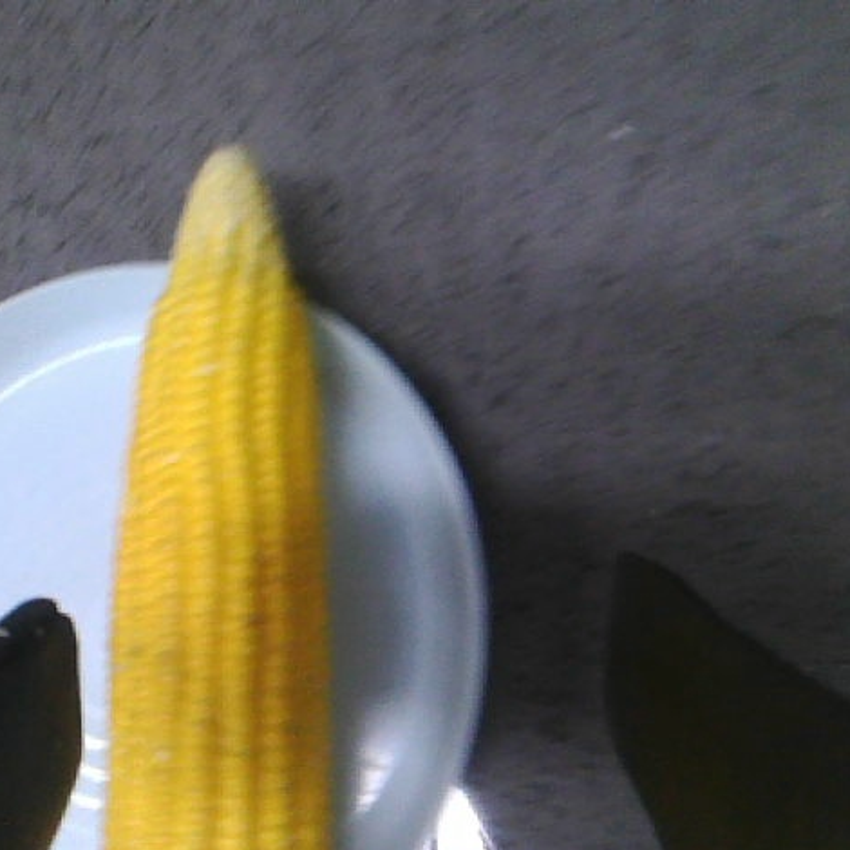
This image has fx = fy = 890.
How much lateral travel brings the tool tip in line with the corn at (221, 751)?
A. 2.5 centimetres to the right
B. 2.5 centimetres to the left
B.
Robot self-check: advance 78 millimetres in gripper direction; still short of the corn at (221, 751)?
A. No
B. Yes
A.
